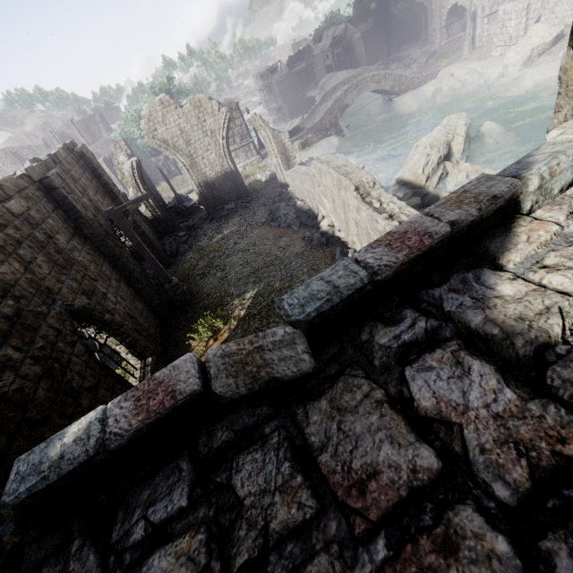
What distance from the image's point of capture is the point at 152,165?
7200cm

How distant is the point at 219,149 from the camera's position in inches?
754

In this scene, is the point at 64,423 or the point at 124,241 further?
the point at 124,241

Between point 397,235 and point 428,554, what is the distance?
149 centimetres

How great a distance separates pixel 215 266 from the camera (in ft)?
47.5

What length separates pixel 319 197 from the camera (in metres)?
13.2

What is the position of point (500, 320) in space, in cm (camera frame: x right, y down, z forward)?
(108, 17, 145)

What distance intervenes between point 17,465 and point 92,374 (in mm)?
5835

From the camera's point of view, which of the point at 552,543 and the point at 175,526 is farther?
the point at 175,526

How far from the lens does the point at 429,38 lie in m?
45.7

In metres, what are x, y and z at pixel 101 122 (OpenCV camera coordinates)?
(-33.46, -29.73, 51.84)

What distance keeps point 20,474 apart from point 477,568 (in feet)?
6.74

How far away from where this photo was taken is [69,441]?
4.95 feet

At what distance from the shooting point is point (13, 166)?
46750 mm

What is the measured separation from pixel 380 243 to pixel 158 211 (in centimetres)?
2076

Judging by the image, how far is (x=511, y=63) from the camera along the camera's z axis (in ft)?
84.2

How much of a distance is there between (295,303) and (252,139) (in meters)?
31.4

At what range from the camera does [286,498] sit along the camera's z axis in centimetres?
122

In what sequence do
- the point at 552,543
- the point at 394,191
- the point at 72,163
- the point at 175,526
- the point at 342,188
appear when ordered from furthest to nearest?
the point at 394,191 → the point at 72,163 → the point at 342,188 → the point at 175,526 → the point at 552,543

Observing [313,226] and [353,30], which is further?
[353,30]

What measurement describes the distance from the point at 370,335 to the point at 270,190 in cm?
2217

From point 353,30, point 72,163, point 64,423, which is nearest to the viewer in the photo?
point 64,423

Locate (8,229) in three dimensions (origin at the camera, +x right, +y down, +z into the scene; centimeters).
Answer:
(-627, -128, 646)
